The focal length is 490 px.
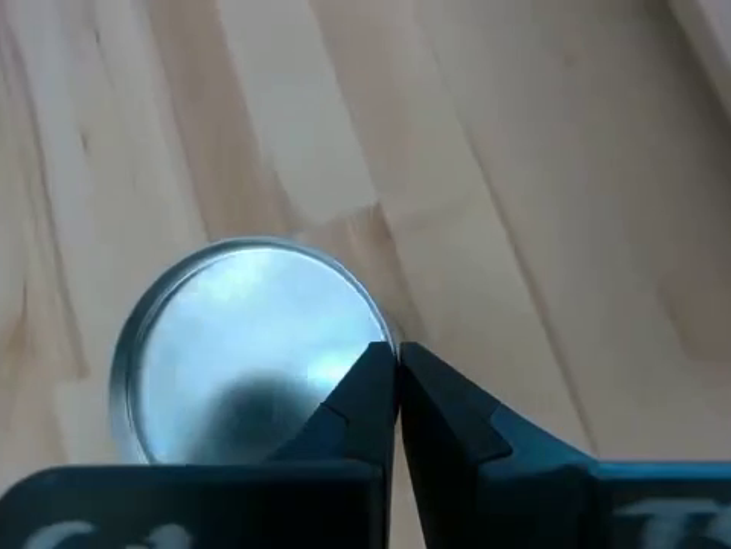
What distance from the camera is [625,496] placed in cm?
3.6

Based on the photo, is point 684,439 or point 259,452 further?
point 684,439

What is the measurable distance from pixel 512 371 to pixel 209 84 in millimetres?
189

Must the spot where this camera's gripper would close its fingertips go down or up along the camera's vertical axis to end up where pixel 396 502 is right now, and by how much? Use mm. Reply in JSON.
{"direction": "down", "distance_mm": 70}

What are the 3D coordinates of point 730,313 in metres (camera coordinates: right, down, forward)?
(0.133, 0.014, 0.183)

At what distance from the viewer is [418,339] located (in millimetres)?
202

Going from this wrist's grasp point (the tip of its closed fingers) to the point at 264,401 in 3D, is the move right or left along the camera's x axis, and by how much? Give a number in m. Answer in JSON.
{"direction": "left", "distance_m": 0.031}

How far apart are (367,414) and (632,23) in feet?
0.685

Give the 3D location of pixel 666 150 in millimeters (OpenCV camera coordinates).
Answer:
(116, -48, 194)

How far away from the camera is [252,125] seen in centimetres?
22.7

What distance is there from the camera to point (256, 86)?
23.0 cm

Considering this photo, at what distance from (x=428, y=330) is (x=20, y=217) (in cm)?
21.3

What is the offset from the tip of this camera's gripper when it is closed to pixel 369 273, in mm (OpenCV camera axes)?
(-5, -20, 99)

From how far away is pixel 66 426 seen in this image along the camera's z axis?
8.85 inches

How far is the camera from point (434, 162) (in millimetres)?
210

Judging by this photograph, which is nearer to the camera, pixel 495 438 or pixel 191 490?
pixel 191 490

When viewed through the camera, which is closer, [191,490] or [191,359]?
[191,490]

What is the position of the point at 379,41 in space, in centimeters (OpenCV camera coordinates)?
(0.6, -10.4, 22.1)

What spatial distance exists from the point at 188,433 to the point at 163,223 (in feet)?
0.457

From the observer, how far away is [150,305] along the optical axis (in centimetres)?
11.9

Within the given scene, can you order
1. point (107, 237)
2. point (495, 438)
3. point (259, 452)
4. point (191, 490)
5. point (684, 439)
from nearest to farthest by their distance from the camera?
point (191, 490) → point (495, 438) → point (259, 452) → point (684, 439) → point (107, 237)

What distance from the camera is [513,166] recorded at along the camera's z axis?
204mm

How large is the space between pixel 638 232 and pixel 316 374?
0.145 m

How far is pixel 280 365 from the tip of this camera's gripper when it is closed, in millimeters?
28

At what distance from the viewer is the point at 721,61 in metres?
0.156

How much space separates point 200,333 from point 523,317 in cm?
12.8

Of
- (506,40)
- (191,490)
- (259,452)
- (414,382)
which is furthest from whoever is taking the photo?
(506,40)
